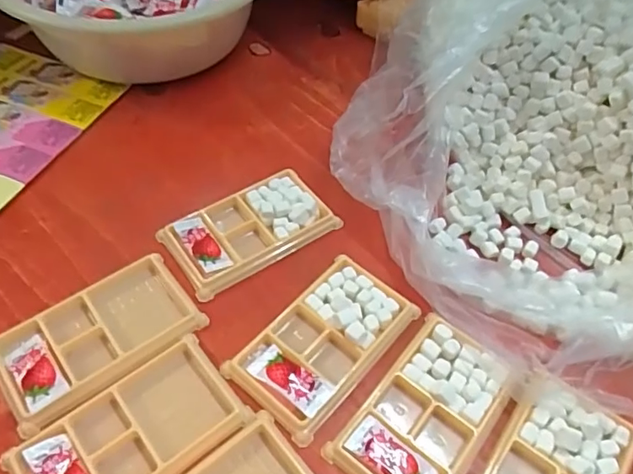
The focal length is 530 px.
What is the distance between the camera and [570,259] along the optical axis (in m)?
0.451

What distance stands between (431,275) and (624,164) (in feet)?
0.674

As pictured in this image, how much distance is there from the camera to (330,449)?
348 mm

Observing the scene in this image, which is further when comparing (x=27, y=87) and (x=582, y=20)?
(x=27, y=87)

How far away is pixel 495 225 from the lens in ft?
1.520

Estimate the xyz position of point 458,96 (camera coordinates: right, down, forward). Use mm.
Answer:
(126, -125, 473)

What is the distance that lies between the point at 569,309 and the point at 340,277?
0.575 feet

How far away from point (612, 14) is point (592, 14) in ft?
0.051

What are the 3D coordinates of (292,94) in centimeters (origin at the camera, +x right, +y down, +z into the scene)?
(-2.5, -15.4, 57.5)

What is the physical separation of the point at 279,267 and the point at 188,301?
0.256ft

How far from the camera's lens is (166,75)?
1.852ft

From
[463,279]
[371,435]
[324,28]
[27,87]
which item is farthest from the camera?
[324,28]

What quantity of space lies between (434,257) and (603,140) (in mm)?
199

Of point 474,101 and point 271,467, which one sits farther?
point 474,101

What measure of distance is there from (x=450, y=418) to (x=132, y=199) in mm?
319

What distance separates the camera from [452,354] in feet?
1.265

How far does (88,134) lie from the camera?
0.523m

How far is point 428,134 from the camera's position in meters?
0.441

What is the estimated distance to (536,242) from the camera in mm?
454

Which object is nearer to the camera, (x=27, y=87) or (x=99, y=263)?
(x=99, y=263)

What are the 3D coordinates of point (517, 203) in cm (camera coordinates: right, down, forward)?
(17.7, -3.0, 46.5)

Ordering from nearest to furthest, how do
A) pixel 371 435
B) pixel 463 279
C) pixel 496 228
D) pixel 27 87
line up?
1. pixel 371 435
2. pixel 463 279
3. pixel 496 228
4. pixel 27 87

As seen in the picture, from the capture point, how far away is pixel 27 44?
1.939 ft
